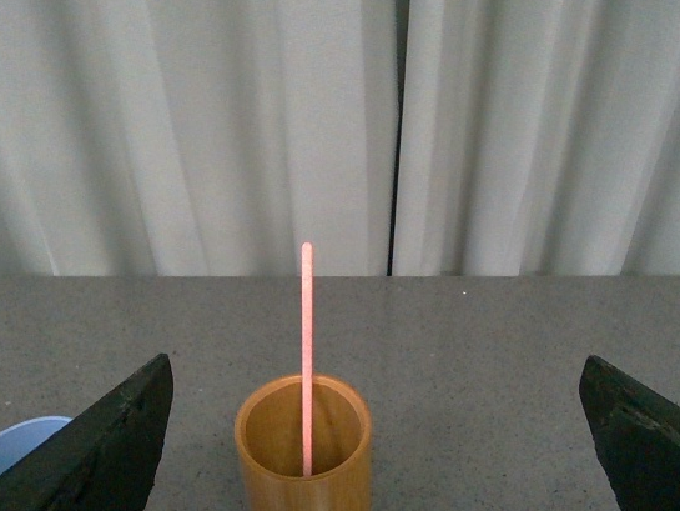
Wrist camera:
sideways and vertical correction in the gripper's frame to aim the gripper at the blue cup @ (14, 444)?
left by 21.2 centimetres, down by 19.6 centimetres

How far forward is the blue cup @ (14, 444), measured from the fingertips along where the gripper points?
approx. 14.0 centimetres

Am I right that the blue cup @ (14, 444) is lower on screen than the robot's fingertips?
yes

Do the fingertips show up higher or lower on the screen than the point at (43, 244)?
lower

